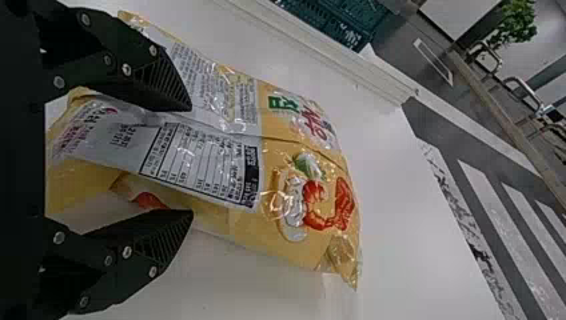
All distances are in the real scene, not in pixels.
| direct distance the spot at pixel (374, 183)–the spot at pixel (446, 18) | 10.49 metres |
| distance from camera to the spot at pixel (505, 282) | 2.09 metres |
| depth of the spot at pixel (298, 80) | 0.43 metres |
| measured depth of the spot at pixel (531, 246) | 2.83 metres |
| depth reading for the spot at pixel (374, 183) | 0.38 metres |
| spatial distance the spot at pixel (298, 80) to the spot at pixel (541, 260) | 3.49 metres |
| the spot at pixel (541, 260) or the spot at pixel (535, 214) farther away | The spot at pixel (535, 214) |
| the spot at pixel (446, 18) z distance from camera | 8.71 metres |
